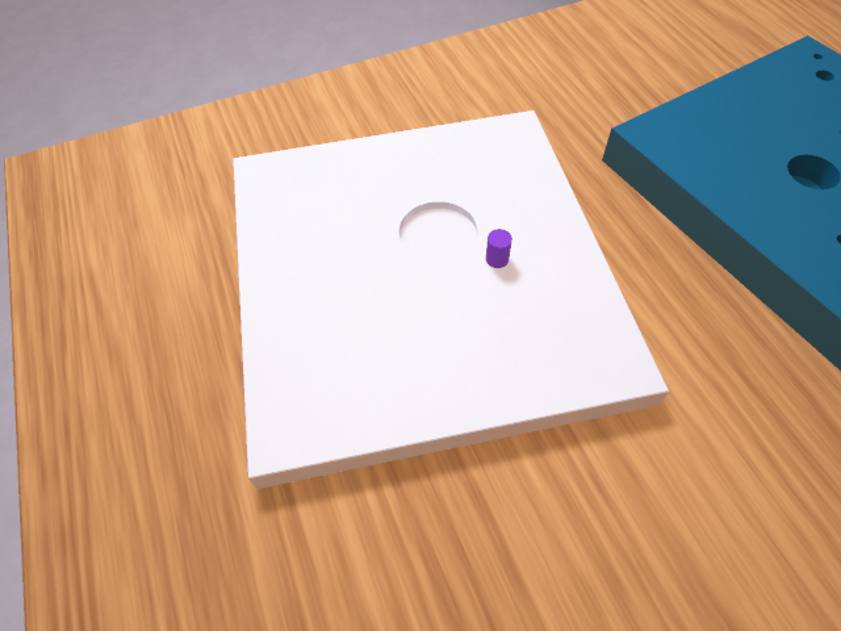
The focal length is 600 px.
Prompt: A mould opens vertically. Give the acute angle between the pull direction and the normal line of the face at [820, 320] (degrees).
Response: 90 deg

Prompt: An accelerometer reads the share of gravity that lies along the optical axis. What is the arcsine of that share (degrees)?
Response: 57 deg

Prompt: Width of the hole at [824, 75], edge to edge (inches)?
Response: 0.4 inches

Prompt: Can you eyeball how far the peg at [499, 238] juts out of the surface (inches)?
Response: 0.6 inches

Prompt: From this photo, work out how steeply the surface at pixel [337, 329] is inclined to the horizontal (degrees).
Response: 0 deg

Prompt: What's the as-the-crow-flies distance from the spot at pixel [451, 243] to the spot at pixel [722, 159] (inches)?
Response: 5.8 inches

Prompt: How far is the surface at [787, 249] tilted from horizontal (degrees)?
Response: 0 deg

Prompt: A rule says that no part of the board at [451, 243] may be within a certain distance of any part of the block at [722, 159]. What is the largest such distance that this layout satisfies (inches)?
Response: 1.2 inches

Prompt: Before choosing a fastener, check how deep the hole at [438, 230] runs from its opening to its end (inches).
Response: 0.2 inches

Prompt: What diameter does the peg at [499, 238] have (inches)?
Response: 0.4 inches

